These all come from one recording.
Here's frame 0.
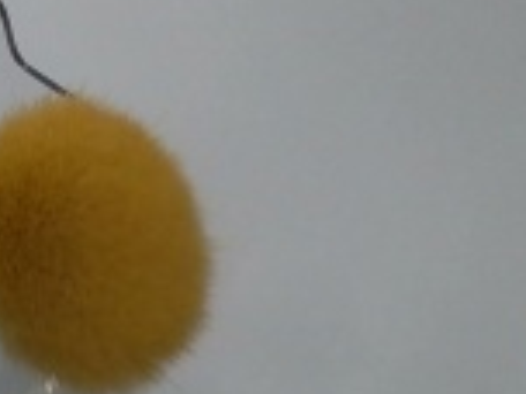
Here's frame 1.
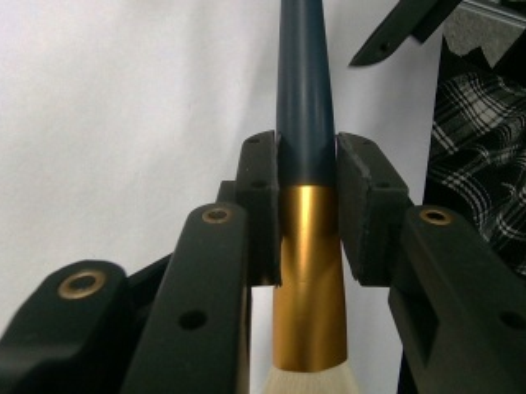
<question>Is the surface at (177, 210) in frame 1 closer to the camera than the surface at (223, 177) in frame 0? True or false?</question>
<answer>true</answer>
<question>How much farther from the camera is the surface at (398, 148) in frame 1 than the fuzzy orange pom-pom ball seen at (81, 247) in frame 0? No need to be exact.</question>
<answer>11 centimeters</answer>
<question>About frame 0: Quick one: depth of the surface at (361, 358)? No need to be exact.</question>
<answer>about 25 centimeters</answer>
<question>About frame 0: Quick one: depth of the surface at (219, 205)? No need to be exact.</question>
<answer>about 27 centimeters</answer>
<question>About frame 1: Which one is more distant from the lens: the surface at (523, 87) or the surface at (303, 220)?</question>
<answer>the surface at (523, 87)</answer>
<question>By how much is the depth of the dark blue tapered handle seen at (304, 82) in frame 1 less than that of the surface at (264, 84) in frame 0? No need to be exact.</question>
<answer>22 centimeters</answer>
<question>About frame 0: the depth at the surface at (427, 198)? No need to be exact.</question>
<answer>about 29 centimeters</answer>
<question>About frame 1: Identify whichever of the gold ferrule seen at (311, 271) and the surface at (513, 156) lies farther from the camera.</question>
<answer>the surface at (513, 156)</answer>
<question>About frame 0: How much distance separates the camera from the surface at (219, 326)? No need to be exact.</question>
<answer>about 24 centimeters</answer>
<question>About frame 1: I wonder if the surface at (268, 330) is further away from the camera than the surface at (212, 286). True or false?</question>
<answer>true</answer>
